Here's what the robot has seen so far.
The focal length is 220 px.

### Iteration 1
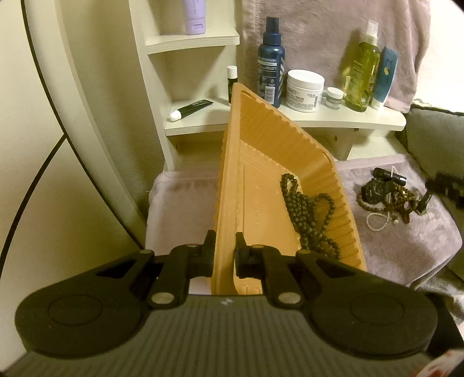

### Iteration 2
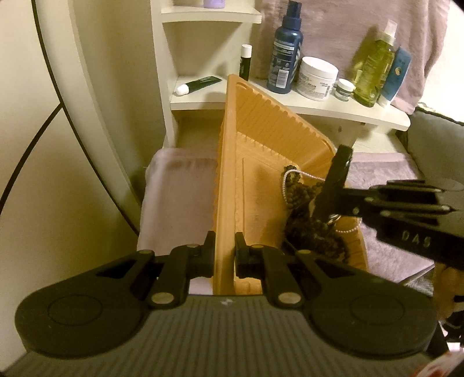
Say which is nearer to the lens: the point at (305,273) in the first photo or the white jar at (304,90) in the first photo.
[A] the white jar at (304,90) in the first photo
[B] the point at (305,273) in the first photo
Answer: [B]
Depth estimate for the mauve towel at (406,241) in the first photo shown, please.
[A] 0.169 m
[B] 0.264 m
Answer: [B]
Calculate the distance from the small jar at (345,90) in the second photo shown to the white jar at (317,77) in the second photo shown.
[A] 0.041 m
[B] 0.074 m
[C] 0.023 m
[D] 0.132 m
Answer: [B]
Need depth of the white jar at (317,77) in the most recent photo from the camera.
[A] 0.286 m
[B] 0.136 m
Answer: [A]
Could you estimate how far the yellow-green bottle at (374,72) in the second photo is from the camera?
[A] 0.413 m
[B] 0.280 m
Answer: [B]
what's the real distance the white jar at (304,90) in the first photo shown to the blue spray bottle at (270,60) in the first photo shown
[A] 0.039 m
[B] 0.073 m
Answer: [B]
